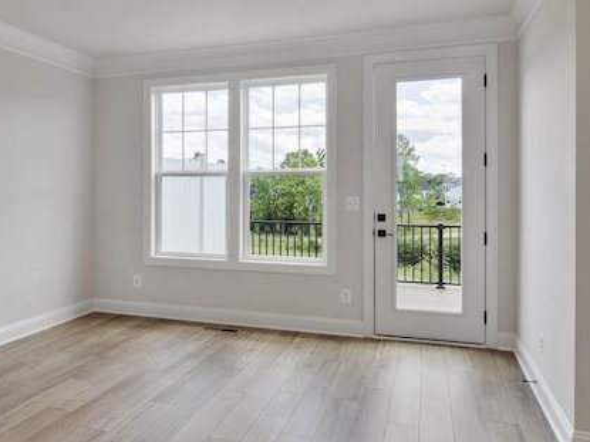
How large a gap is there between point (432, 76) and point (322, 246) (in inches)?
69.4

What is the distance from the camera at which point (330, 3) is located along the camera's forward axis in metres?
3.43

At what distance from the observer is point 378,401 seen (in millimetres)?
3074

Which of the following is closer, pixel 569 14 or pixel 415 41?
pixel 569 14

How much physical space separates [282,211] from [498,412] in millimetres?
2399

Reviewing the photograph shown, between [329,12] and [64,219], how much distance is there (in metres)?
3.13

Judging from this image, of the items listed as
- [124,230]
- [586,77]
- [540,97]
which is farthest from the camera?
[124,230]

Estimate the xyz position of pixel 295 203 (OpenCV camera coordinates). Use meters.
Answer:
(-0.01, -0.17, 4.55)

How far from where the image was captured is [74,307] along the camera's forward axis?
15.6ft

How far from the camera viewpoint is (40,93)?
419 cm

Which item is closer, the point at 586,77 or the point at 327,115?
the point at 586,77

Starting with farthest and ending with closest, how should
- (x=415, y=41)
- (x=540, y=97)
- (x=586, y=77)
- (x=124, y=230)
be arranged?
(x=124, y=230)
(x=415, y=41)
(x=540, y=97)
(x=586, y=77)

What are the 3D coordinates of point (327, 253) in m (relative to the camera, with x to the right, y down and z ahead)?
(0.28, 0.29, 4.40)

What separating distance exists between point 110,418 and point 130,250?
2388 millimetres

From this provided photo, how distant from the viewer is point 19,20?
3.60m

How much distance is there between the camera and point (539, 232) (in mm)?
3202

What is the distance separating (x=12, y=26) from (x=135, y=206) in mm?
1969

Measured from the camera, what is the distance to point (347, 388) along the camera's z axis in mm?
3245

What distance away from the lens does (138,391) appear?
122 inches

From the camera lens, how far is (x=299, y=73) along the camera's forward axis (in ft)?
14.3

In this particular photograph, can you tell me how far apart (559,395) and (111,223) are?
408 cm

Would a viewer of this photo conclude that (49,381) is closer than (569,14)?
No

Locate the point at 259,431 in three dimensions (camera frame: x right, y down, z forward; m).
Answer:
(-0.20, 1.12, 2.66)
